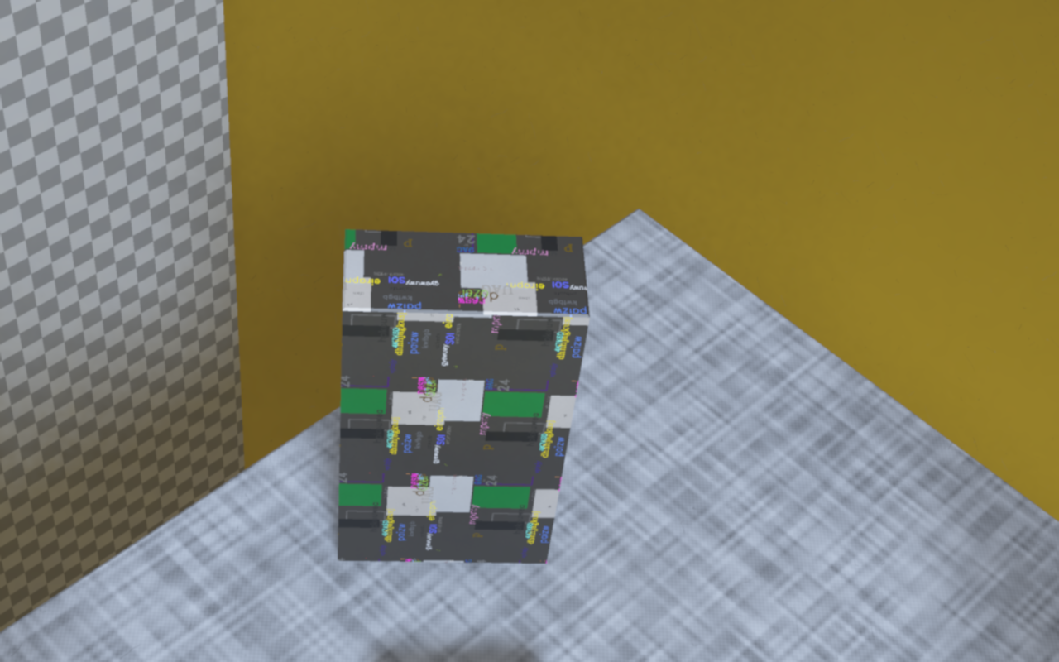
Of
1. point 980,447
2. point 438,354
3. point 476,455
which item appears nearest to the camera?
point 438,354

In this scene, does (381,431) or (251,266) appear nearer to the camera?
(381,431)

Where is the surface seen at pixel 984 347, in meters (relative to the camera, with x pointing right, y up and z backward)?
(0.507, -0.018, -1.963)

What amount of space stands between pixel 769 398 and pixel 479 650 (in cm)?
19.6

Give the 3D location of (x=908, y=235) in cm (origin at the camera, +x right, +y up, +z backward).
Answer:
(44.5, 11.2, -207.2)

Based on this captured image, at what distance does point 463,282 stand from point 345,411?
73mm

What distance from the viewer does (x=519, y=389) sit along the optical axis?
662 mm

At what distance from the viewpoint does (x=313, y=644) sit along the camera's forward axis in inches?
28.12

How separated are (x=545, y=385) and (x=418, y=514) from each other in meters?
0.095

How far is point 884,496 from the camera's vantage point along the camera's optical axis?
79.2 cm

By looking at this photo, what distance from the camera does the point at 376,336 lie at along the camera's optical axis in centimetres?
63.6

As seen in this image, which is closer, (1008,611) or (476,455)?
(476,455)

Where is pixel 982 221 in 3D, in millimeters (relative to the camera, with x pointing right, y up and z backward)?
(540, 131, -2100)

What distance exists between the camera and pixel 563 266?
2.125ft

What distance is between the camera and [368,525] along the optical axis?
72.3cm

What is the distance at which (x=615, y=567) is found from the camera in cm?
75.3

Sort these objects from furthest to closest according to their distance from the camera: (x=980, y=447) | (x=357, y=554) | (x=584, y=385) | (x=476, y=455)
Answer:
(x=980, y=447)
(x=584, y=385)
(x=357, y=554)
(x=476, y=455)

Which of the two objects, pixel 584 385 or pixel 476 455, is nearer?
pixel 476 455

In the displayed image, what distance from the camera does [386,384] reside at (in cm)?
65.6

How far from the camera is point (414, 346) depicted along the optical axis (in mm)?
641

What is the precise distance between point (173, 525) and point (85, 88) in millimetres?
429

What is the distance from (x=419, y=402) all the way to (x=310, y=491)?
121 mm

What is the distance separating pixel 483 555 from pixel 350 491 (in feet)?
0.236
